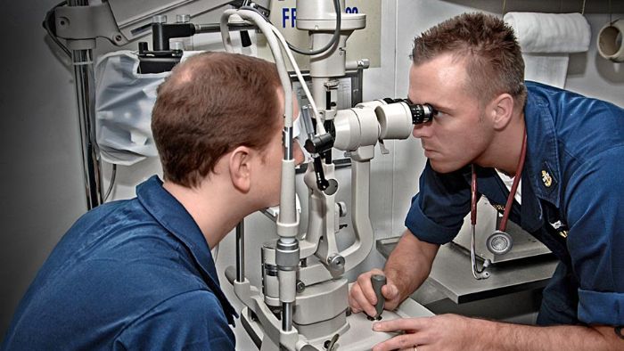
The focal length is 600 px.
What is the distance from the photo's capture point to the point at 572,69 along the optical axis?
7.55 ft

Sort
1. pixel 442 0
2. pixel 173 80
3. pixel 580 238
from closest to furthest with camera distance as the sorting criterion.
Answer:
pixel 173 80 < pixel 580 238 < pixel 442 0

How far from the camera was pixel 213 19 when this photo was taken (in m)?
1.73

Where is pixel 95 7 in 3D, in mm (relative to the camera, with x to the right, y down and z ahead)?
(-527, -410, 1474)

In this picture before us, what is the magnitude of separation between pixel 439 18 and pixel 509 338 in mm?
1145

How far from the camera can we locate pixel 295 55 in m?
1.83

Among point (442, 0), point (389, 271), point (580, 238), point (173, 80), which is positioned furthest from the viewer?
point (442, 0)

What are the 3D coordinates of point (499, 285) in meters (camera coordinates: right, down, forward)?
(0.55, 0.32, 1.77)

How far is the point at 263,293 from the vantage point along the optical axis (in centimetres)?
138

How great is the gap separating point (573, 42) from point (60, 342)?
1.93m

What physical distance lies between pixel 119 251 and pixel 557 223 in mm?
972

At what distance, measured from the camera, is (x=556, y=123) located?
4.42ft

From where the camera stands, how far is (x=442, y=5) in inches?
80.5

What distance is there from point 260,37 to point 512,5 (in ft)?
3.16

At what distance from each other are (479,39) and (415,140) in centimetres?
78

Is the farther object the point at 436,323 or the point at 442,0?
the point at 442,0

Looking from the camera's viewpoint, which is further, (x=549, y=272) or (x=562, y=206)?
(x=549, y=272)

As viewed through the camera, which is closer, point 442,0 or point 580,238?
point 580,238

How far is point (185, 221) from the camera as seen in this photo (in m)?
0.99

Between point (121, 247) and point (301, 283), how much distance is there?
53cm

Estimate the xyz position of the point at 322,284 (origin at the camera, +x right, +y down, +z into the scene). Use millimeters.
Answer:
(23, 248, 1371)

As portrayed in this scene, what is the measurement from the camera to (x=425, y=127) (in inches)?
56.3

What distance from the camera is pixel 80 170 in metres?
1.71
